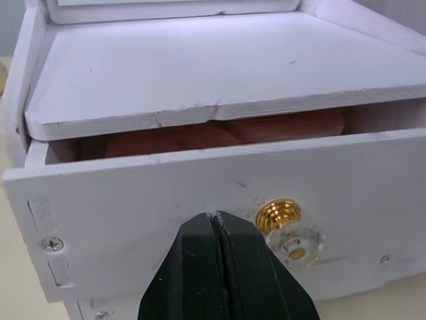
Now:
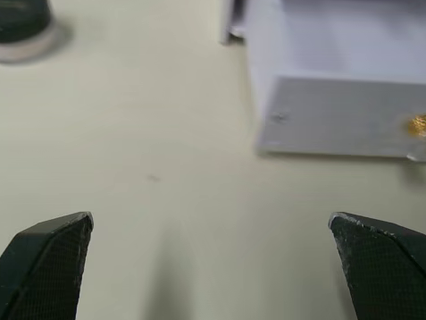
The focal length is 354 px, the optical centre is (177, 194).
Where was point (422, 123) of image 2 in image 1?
moved
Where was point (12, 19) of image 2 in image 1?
out of view
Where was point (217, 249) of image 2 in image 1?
out of view
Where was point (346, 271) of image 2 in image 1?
on the gripper
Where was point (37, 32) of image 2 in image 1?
out of view
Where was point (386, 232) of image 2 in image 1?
on the gripper
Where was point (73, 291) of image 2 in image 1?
on the gripper
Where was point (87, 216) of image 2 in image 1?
on the gripper
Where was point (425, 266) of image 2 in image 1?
on the gripper
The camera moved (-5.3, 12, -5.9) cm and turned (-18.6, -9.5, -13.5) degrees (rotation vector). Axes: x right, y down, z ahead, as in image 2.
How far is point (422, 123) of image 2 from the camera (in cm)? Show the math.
Match in image 1: it moved, so can't triangulate
Depth by eye ≈ 15.8 cm
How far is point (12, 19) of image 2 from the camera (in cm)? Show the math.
Match in image 1: out of view, so can't triangulate
Depth by eye ≈ 21.5 cm
